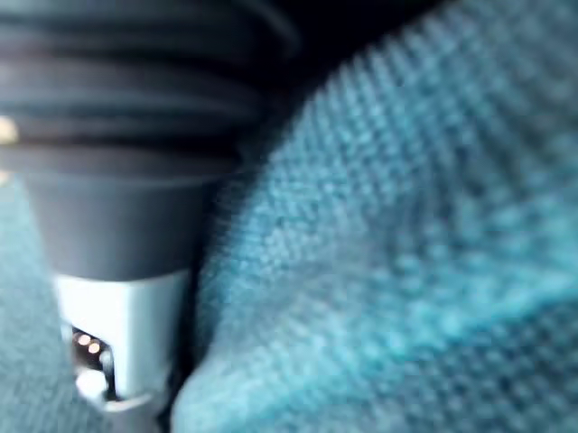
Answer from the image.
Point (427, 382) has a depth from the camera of 3 in.
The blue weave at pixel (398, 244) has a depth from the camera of 3 in.
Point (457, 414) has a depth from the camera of 2 in.
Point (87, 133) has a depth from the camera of 3 in.
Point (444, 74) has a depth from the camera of 3 in.
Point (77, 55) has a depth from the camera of 3 in.
